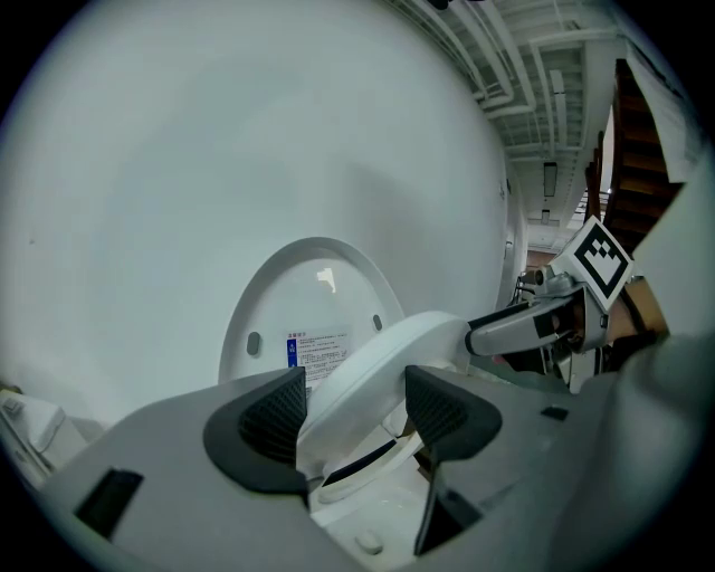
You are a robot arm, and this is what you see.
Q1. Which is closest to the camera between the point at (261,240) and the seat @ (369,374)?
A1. the seat @ (369,374)

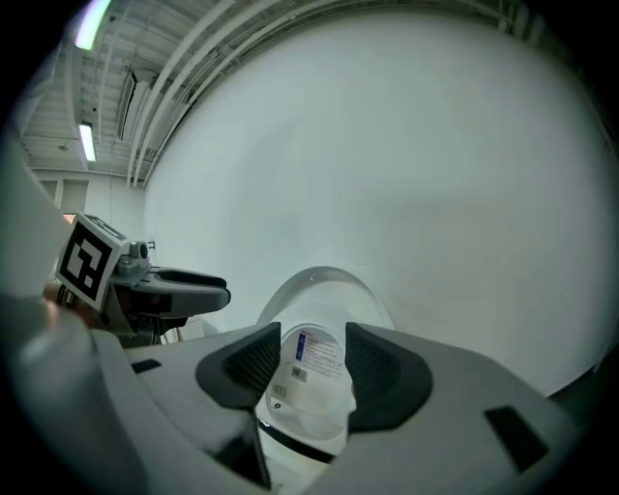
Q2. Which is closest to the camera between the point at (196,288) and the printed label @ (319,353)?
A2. the point at (196,288)

